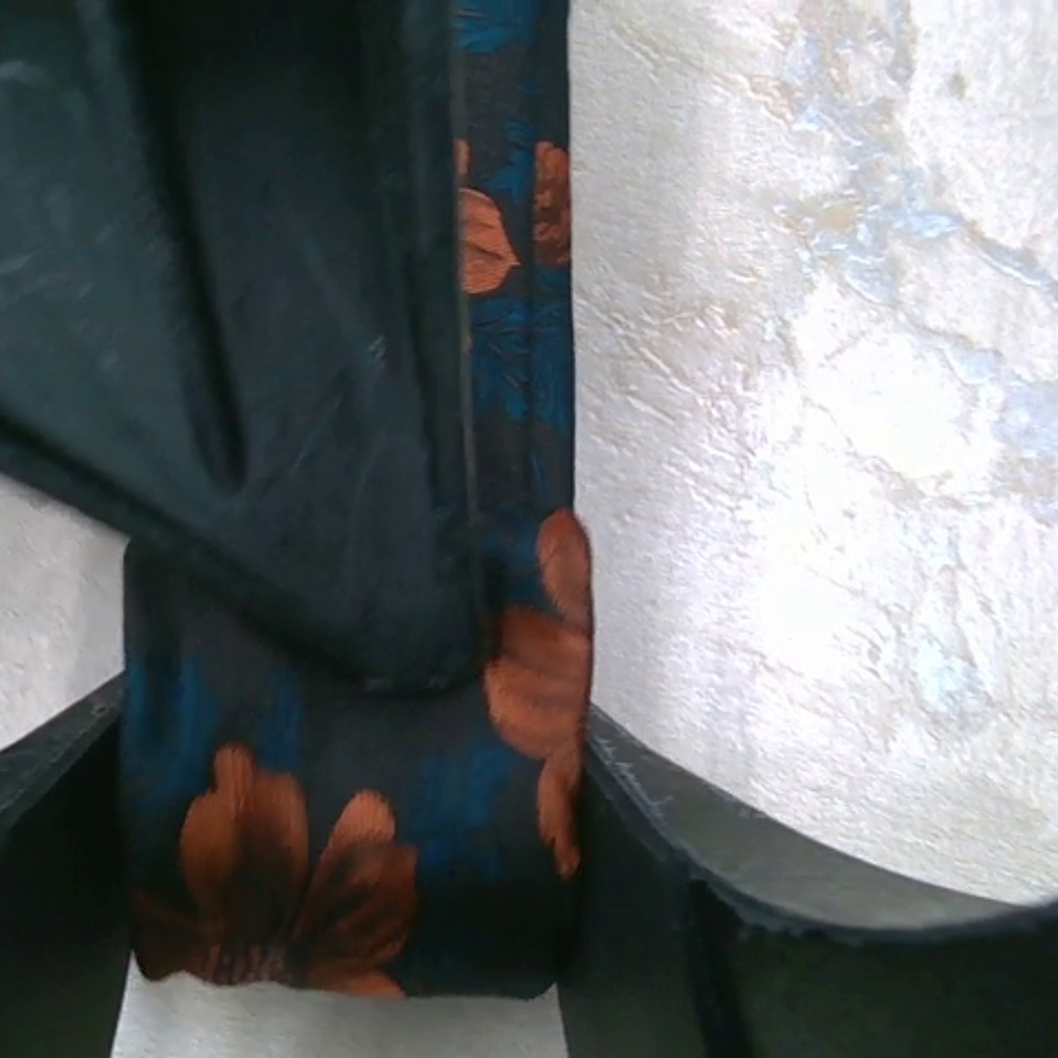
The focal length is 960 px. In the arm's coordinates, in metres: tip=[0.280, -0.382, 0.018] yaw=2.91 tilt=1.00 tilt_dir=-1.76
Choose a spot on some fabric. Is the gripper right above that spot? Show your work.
Fabric: at (349, 816)
Spot straight below the gripper: (344, 689)
Gap right in the image: about 0.005 m
Gap up in the image: about -0.013 m
Image right, in the arm's axes = (cos(yaw), sin(yaw)) = (cos(2.91), sin(2.91)) = (-0.973, 0.230)
Image up, in the arm's axes = (-sin(yaw), cos(yaw)) = (-0.230, -0.973)
Move = gap right * image right + gap up * image up = 0.005 * (-0.973, 0.230) + (-0.013) * (-0.230, -0.973) = (-0.002, 0.014) m
New position = tip + move = (0.280, -0.382) + (-0.002, 0.014) = (0.278, -0.368) m
Distance to move = sqrt((-0.002)^2 + 0.014^2) = 0.014 m
Lined up (within 0.02 m)? 0.014 < 0.02, so yes
